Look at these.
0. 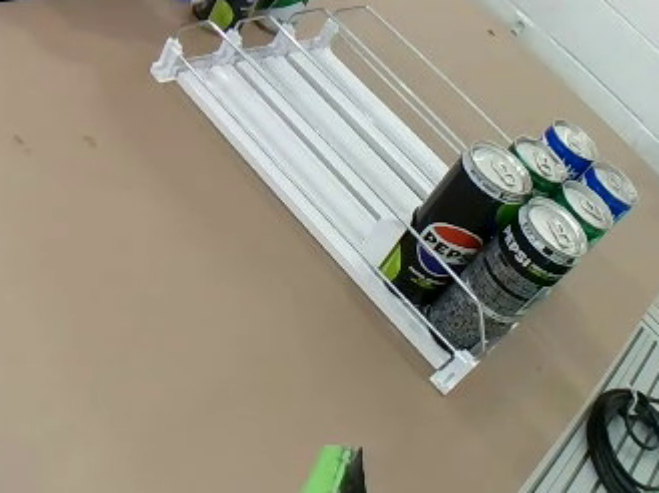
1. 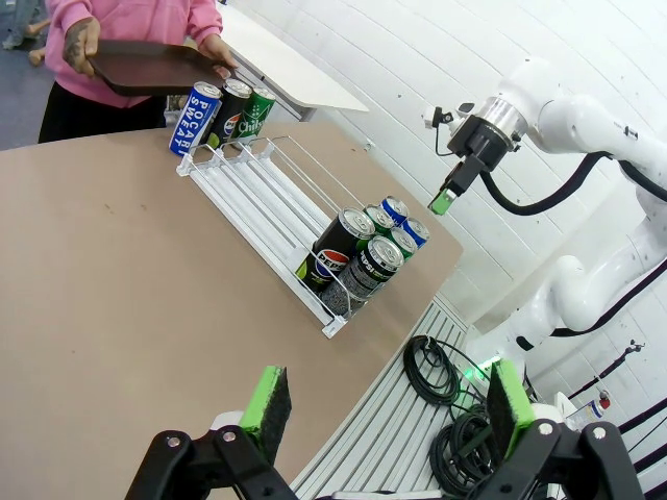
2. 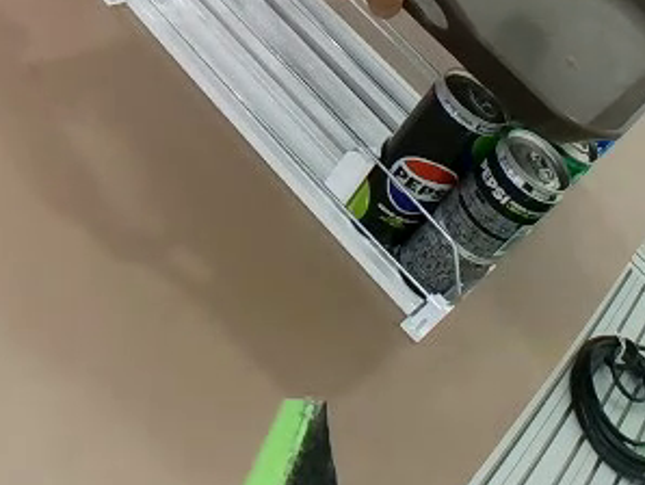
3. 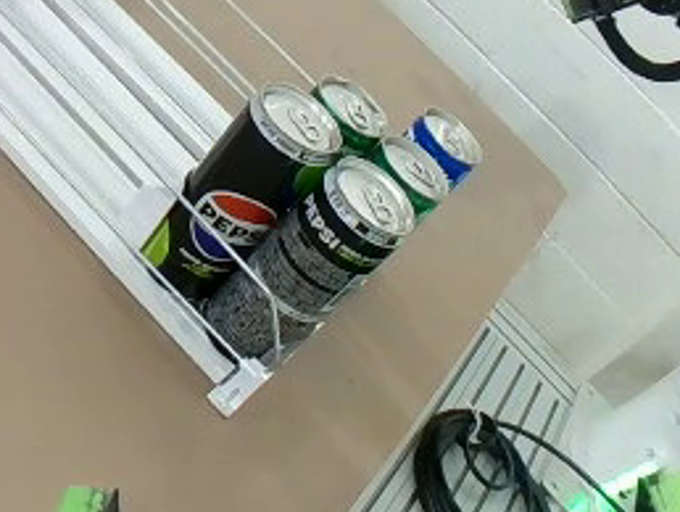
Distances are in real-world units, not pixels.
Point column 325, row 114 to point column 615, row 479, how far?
62.0 cm or so.
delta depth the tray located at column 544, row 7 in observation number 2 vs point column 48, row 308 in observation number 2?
Roughly 12.9 cm.
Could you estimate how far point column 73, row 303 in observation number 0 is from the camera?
I'd estimate 44.4 cm.
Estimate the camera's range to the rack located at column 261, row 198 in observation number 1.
Roughly 67.0 cm from the viewpoint.
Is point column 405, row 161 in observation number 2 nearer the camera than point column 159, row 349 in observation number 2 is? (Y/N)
N.
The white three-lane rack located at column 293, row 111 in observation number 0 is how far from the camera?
I'd estimate 67.9 cm.
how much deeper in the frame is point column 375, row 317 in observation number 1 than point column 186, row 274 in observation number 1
Point column 375, row 317 in observation number 1 is 16.9 cm farther back.
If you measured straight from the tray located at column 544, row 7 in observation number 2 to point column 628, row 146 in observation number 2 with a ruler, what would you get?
Just about 44.4 cm.
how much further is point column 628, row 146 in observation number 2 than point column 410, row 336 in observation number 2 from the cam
Estimated 38.6 cm.
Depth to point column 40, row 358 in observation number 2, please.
Somewhere near 40.7 cm.
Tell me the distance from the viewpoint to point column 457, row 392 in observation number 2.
Depth: 54.0 cm.
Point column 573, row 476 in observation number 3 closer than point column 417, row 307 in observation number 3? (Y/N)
N.
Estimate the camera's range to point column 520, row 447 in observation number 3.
It's about 98.1 cm away.
